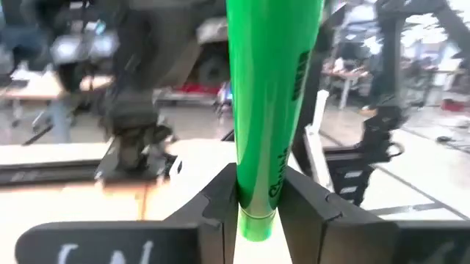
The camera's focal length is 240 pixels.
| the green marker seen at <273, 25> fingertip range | 0.075 m |
